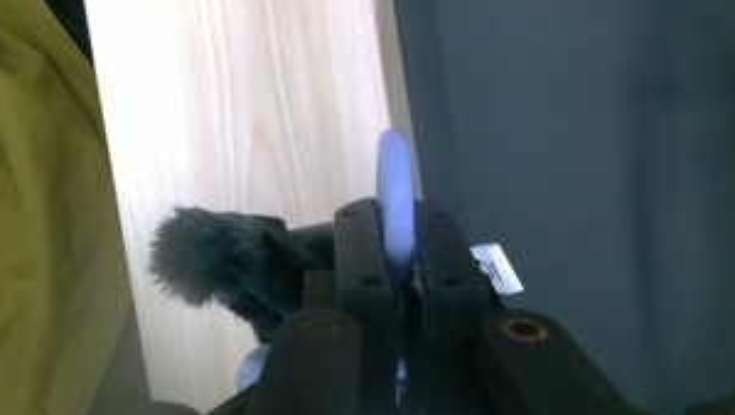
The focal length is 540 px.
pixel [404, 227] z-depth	10 cm
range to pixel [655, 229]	23 cm
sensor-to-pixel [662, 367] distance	24 cm
